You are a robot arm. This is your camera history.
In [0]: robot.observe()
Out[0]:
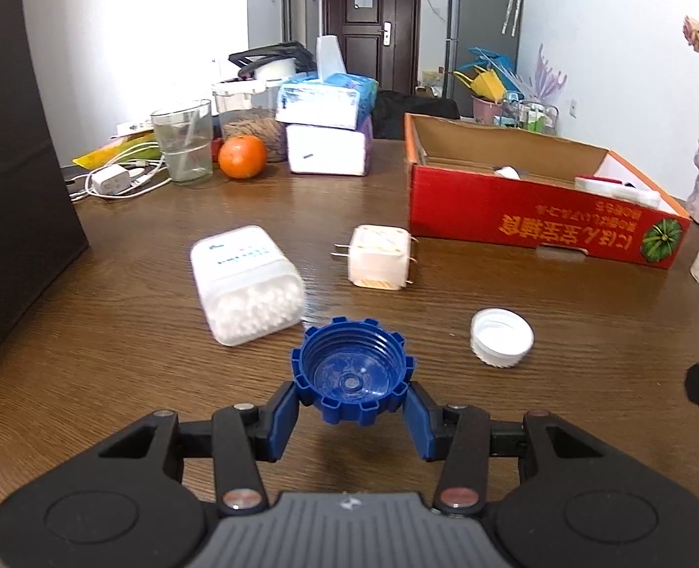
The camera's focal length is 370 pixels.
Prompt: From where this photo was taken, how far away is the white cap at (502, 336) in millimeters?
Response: 222 mm.

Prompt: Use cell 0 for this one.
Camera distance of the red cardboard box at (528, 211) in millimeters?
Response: 308 mm.

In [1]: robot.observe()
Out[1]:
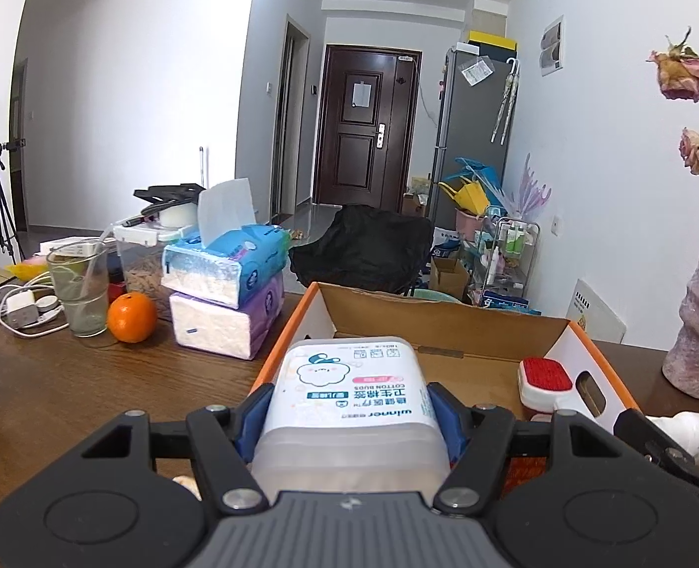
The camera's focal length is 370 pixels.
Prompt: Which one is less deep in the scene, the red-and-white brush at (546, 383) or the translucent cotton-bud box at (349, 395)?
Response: The translucent cotton-bud box.

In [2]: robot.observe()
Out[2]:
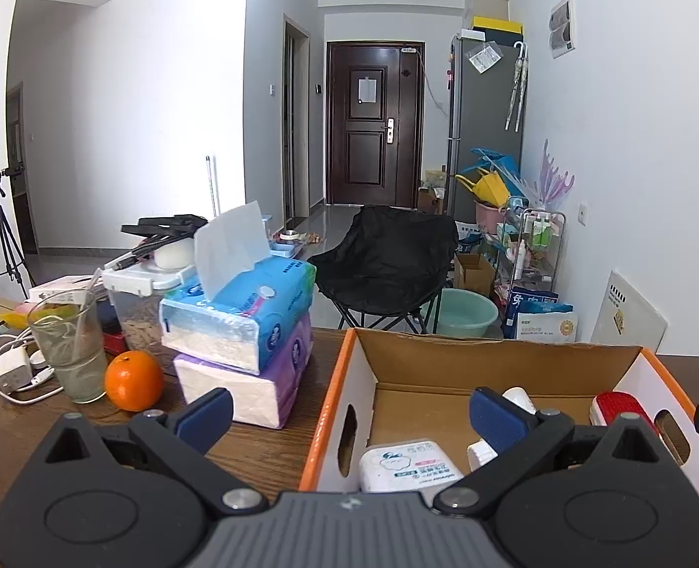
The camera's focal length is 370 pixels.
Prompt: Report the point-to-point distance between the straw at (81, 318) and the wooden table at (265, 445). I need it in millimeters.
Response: 228 mm.

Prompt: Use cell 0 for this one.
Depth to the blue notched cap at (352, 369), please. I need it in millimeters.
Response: 163 mm.

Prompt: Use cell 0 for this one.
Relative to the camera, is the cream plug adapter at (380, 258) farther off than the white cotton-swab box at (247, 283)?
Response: Yes.

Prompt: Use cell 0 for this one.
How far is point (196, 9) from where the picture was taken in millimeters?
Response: 1988 mm.

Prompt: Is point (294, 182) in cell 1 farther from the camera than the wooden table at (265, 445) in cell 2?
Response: Yes.

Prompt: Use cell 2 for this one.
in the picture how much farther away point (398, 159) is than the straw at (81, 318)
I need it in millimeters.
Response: 4007 mm.

